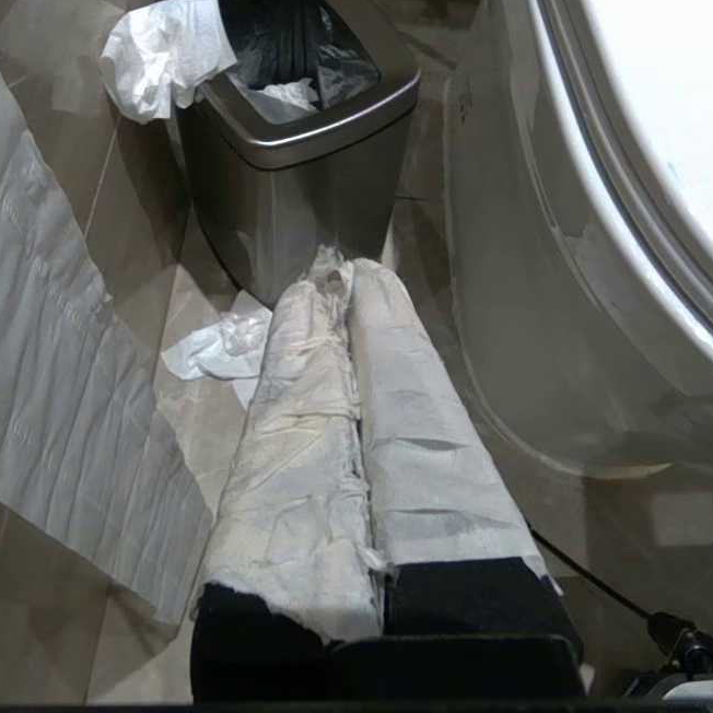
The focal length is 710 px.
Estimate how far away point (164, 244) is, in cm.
80.9
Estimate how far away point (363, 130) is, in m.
0.573
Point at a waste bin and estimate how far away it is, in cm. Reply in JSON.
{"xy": [294, 178], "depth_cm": 59.7}
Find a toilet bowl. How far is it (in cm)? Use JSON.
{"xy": [706, 113], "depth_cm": 35.6}
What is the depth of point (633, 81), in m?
0.365
